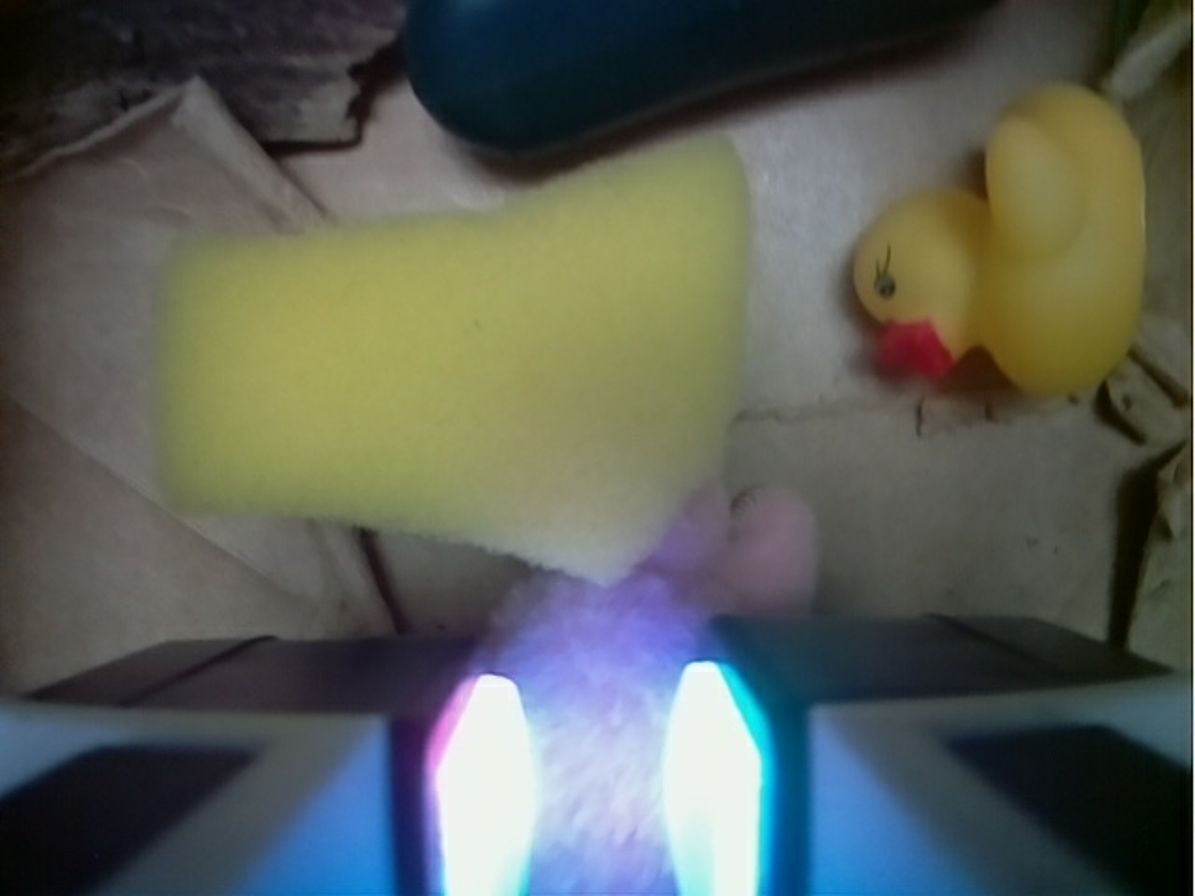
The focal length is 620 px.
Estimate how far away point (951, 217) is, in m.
0.066
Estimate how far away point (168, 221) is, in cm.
8.2
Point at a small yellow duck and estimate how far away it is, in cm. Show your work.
Pixel: (1027, 275)
Endpoints: (886, 212), (1142, 254)
Span in pixels = √((1142 - 886)² + (254 - 212)²) = 259 px
Physical span ≈ 2.7 cm
Distance from the camera = focal length × physical span / span in pixels = 620 × 2.7 / 259 = 6.5 cm
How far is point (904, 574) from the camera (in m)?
0.088
